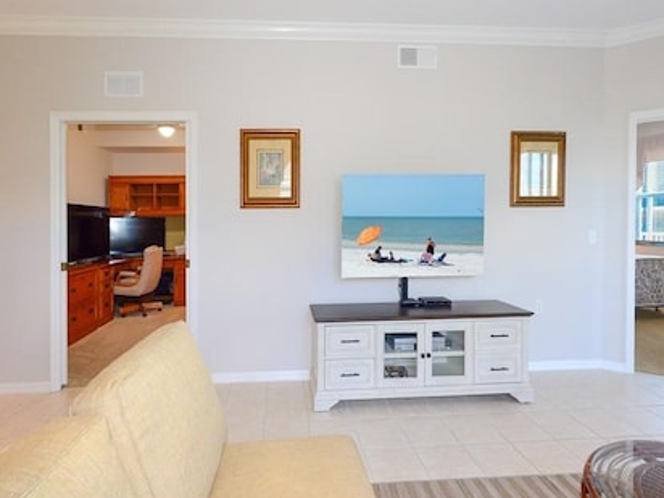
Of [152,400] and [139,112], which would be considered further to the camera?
[139,112]

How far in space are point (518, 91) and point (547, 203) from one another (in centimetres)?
97

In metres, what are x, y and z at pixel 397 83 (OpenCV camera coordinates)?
(0.53, -1.34, 3.66)

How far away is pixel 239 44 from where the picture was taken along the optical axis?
11.8 feet

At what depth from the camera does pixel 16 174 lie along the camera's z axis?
361 centimetres

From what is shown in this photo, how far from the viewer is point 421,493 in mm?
2202

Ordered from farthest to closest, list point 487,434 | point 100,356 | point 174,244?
point 174,244
point 100,356
point 487,434

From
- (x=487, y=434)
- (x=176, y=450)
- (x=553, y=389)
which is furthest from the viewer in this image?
(x=553, y=389)

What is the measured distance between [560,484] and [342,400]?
4.91ft

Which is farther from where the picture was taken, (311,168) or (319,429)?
(311,168)

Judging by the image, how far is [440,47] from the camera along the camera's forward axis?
364 centimetres

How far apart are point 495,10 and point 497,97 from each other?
0.68 meters

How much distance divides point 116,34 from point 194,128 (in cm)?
90

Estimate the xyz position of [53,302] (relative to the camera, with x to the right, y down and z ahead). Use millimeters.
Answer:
(-2100, 394, 3676)

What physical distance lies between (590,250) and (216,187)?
10.3 ft

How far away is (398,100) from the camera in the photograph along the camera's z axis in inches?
144

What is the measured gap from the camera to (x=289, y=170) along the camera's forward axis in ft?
12.0

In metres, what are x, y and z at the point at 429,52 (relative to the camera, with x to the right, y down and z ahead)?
(0.79, -1.60, 3.64)

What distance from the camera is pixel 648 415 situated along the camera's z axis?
3001 millimetres

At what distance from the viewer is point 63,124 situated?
364 centimetres

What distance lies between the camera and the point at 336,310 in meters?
3.46

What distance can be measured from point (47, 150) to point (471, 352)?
3479 mm

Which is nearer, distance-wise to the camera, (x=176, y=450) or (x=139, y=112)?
(x=176, y=450)
